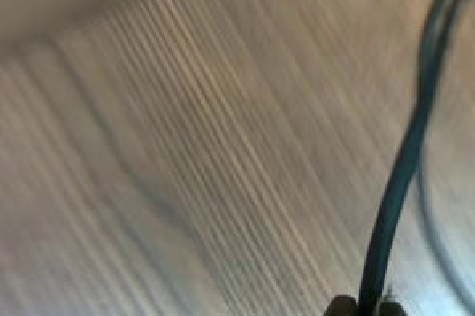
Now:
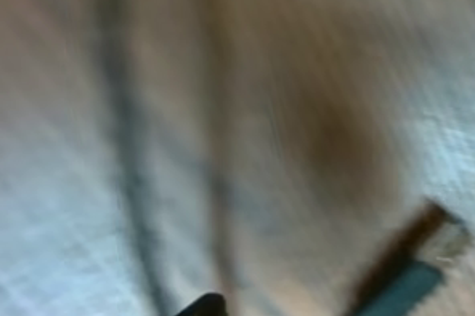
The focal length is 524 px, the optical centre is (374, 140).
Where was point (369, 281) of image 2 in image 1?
out of view
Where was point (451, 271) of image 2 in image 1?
out of view
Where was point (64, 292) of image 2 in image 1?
out of view
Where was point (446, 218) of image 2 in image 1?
out of view
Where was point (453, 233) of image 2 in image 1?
out of view
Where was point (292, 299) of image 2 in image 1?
out of view
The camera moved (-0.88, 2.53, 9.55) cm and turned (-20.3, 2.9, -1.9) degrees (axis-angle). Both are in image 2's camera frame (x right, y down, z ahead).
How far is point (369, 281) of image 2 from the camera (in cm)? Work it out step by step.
Same point in image 1: out of view, so can't triangulate
Estimated depth ≈ 14.1 cm
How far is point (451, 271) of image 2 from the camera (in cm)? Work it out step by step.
Same point in image 1: out of view, so can't triangulate
Estimated depth ≈ 14.4 cm
